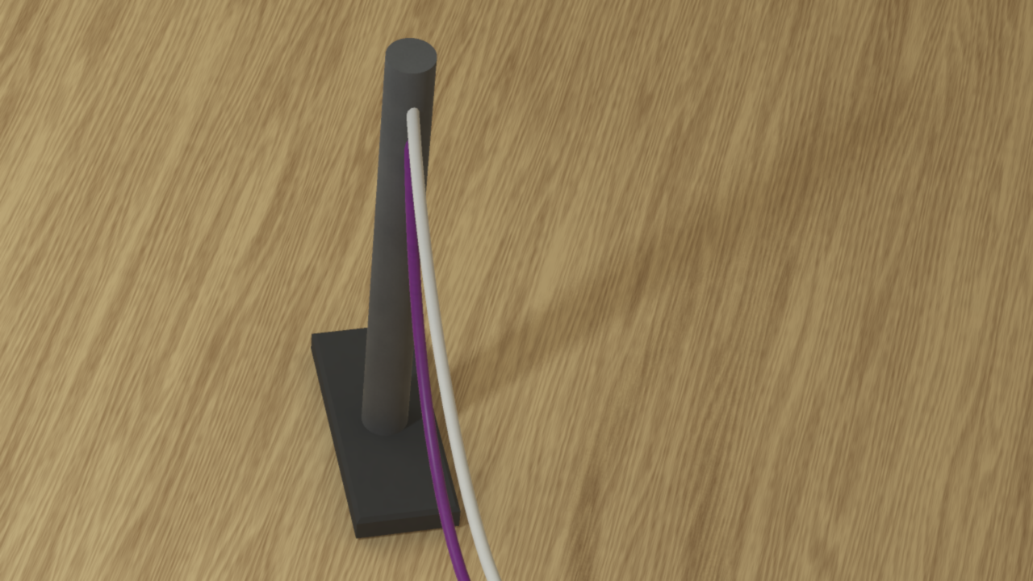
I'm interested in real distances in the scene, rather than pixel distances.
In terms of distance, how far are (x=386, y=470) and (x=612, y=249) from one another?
0.669 feet

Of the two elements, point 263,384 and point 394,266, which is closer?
point 394,266

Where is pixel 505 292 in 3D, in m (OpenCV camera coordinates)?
(-0.006, 0.001, 1.744)

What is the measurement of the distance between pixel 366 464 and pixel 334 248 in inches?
6.20

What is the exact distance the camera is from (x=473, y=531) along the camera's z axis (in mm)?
1448

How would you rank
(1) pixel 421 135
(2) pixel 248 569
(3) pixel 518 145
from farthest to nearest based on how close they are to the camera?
(3) pixel 518 145, (2) pixel 248 569, (1) pixel 421 135

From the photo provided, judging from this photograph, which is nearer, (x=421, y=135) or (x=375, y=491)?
(x=421, y=135)

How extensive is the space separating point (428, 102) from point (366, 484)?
225mm

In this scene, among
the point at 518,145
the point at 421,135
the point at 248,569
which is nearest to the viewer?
the point at 421,135

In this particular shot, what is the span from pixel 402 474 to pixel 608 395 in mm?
125

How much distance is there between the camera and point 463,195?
178.8 centimetres

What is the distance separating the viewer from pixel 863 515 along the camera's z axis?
1661 millimetres

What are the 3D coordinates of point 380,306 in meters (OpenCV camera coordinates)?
(-0.063, 0.007, 1.588)

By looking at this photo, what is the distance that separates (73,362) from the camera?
168.9 cm

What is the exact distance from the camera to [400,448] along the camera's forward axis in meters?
1.648

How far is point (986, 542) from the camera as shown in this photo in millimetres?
1656

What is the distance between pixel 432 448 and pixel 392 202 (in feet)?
0.367

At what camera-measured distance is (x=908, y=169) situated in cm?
182.7

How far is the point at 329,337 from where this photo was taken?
169.3 cm

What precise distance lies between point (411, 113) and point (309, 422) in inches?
9.39

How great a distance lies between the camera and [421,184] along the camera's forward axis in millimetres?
1498

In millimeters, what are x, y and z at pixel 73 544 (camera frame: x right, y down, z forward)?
(-210, 120, 1613)

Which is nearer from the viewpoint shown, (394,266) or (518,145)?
(394,266)
